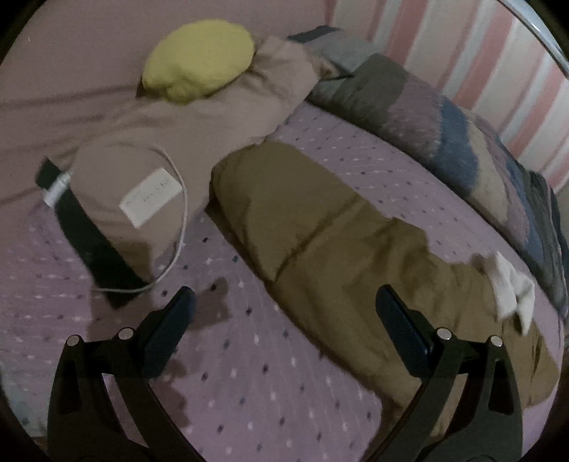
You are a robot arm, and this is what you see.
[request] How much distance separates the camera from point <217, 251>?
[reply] 293 millimeters
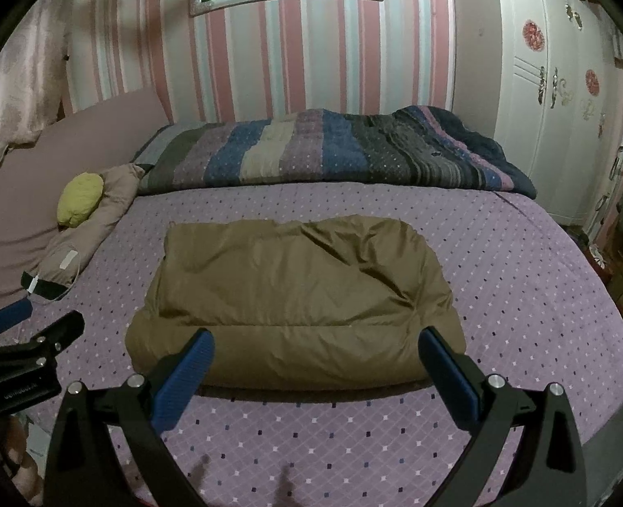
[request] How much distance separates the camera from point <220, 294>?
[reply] 317 millimeters
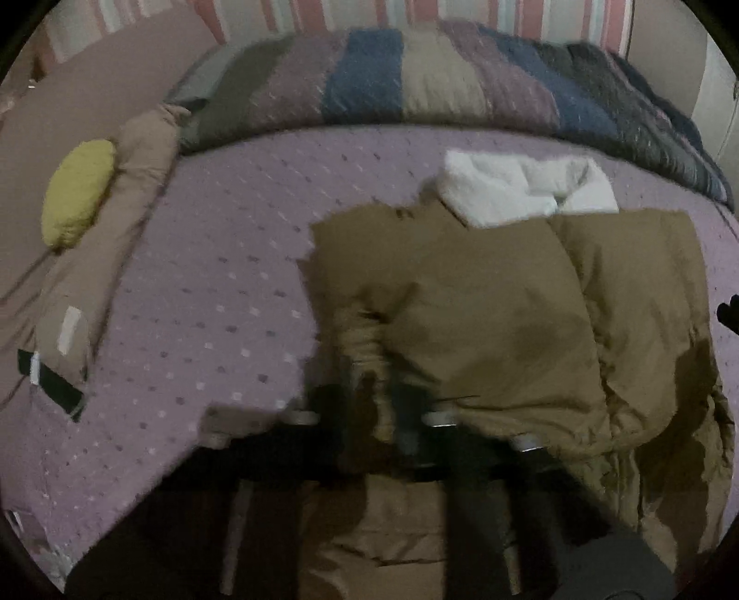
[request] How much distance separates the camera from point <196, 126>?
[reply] 501 millimeters
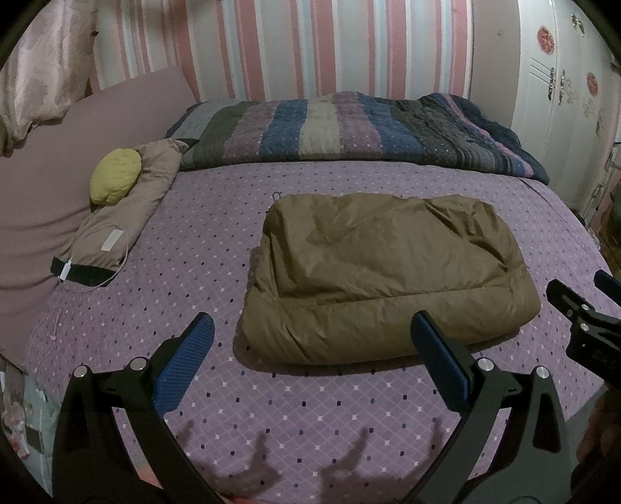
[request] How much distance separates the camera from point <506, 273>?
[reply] 306 millimeters
